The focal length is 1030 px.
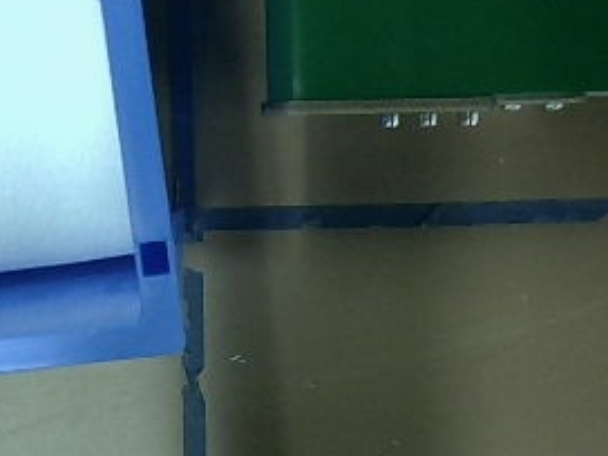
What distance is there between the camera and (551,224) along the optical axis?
461mm

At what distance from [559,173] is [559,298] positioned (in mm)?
55

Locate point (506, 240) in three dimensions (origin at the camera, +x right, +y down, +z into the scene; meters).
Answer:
(0.087, 0.006, 0.460)

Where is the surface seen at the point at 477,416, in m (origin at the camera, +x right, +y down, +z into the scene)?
(0.077, 0.084, 0.467)

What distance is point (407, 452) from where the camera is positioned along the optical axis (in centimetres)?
46.6

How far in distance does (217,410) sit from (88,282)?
100 mm

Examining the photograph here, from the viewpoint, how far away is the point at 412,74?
0.375 meters

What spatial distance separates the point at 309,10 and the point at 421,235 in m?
0.128

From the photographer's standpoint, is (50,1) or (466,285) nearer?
(50,1)

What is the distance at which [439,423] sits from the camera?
0.466 metres

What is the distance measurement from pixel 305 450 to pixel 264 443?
1.8 centimetres

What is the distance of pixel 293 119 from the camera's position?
447 mm

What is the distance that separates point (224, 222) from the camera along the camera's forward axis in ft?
1.475

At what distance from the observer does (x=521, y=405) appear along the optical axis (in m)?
0.468

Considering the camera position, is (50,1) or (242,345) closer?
(50,1)

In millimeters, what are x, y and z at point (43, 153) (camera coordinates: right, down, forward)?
(-105, -30, 411)

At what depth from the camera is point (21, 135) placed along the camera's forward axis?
0.409 metres

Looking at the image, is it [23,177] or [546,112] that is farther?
[546,112]

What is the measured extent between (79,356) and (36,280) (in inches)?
4.18

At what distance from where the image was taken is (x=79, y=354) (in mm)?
314

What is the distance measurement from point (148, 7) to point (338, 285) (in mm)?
145
